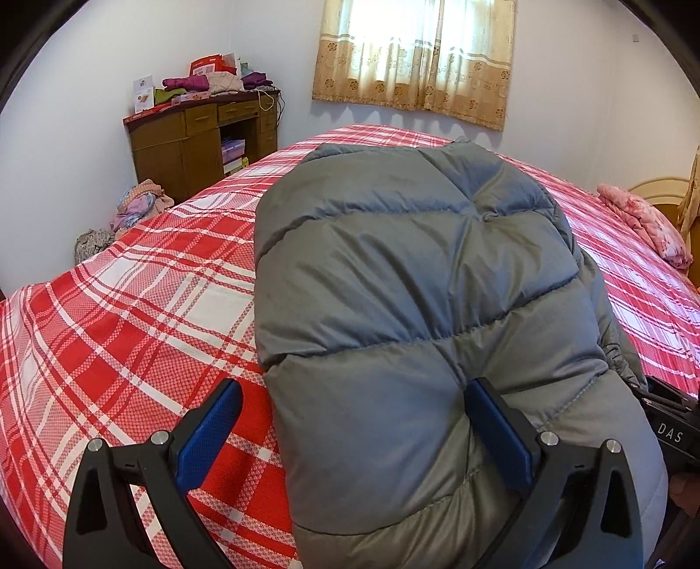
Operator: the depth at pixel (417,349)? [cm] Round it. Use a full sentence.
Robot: Pixel (417,349) is at a depth of 11 centimetres.
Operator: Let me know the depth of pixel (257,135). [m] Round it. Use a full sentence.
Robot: The distance from the camera to pixel (257,135) is 1.68 metres.
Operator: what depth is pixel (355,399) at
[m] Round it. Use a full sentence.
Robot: The range from the camera to pixel (355,399) is 0.09 metres.
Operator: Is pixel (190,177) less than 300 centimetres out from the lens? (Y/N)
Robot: Y
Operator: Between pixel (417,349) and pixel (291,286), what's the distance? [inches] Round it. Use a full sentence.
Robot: Pixel (417,349) and pixel (291,286) sit about 2 inches from each other.
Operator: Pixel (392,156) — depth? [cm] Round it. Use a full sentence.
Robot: The depth of pixel (392,156) is 16 centimetres.
